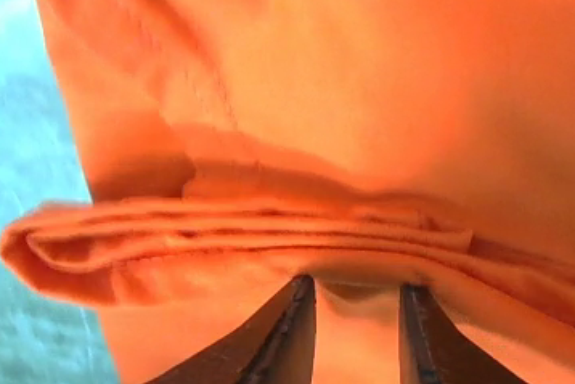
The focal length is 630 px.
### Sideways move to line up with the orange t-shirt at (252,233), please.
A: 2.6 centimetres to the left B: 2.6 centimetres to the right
A

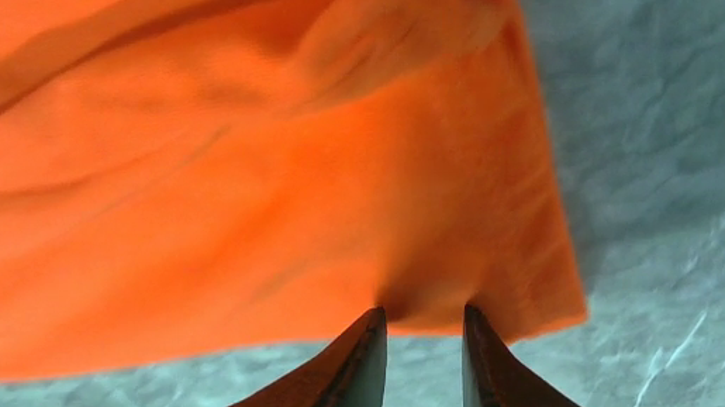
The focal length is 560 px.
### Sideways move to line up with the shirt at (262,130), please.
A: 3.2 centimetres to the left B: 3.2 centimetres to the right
A

